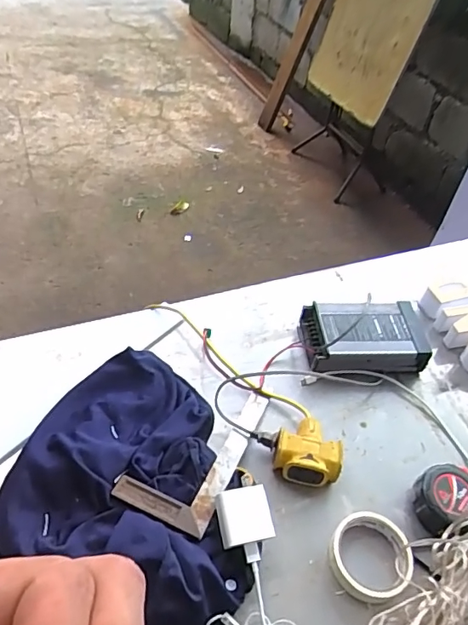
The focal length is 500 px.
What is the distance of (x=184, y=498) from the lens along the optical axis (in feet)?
1.88

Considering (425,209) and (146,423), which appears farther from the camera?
(425,209)

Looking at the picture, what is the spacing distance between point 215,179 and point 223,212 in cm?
27.5

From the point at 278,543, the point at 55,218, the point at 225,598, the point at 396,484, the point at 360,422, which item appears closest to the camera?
the point at 225,598

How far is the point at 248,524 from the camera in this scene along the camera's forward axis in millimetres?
543

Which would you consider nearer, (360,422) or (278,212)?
(360,422)

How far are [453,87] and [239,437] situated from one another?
1.96 m

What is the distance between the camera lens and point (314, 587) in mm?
552

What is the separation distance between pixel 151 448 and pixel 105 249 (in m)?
1.68

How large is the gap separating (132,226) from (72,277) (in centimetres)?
42.0

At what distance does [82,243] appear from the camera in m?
2.24

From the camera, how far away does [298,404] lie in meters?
0.72

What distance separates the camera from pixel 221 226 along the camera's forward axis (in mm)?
2314

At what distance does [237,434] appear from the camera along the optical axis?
65.7 cm

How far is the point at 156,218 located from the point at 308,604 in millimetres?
1975

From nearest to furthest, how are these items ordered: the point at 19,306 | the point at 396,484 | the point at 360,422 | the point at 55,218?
the point at 396,484 < the point at 360,422 < the point at 19,306 < the point at 55,218

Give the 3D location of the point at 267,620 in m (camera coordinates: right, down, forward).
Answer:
(0.035, 0.321, 0.518)

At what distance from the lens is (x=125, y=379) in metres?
0.68

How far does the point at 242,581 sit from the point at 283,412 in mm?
239

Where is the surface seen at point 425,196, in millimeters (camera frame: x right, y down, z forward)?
(911, -552, 2354)

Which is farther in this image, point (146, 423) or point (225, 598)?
point (146, 423)

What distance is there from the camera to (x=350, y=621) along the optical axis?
1.729 ft

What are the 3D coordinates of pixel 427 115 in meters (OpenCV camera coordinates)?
(0.857, -0.872, 2.195)
